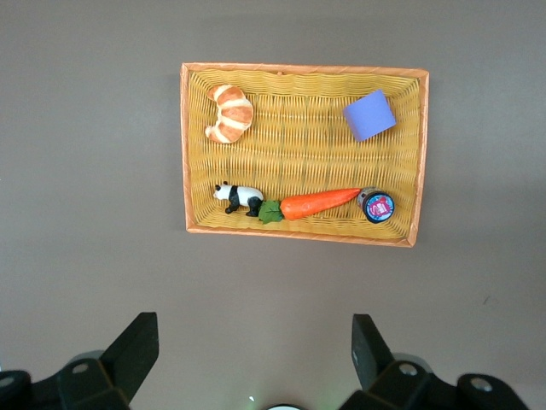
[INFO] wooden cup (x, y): wooden cup not visible
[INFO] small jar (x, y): 376,207
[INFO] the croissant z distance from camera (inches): 21.9
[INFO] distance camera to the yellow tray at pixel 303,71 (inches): 20.6
